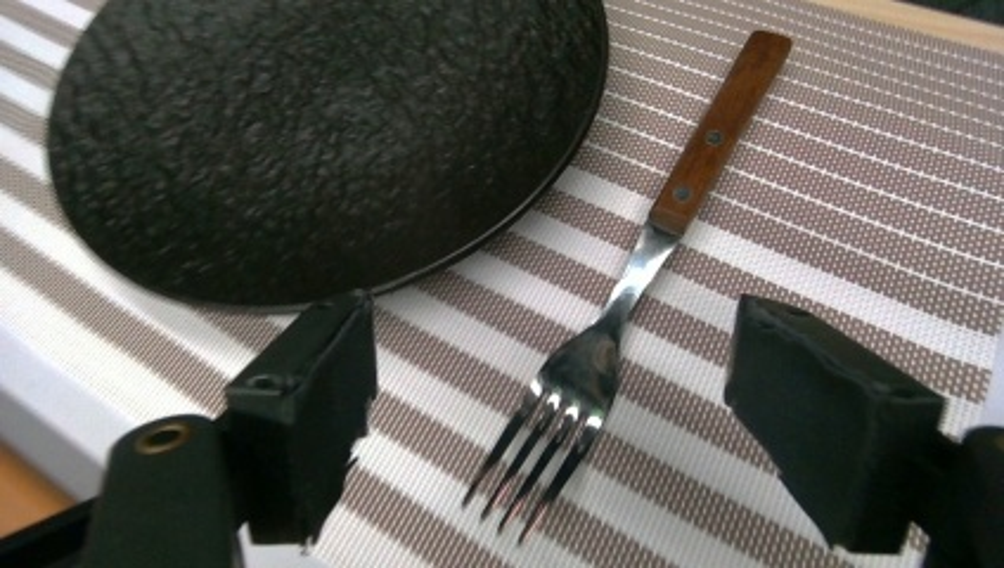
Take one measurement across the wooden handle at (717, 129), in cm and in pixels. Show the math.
True size ≈ 1.4 cm
Edge pixels: (702, 121), (737, 141)
Size in pixels = √((737 − 702)² + (141 − 121)²) = 40 px
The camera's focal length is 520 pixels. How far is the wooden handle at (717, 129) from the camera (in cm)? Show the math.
Distance from the camera = focal length × true size ÷ size in pixels = 520 × 1.4 ÷ 40 = 18.2 cm
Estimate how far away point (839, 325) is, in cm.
15.8
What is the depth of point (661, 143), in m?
0.191
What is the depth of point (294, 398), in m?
0.065
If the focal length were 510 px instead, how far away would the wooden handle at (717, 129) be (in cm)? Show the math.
Distance from the camera = focal length × true size ÷ size in pixels = 510 × 1.4 ÷ 40 = 17.9 cm
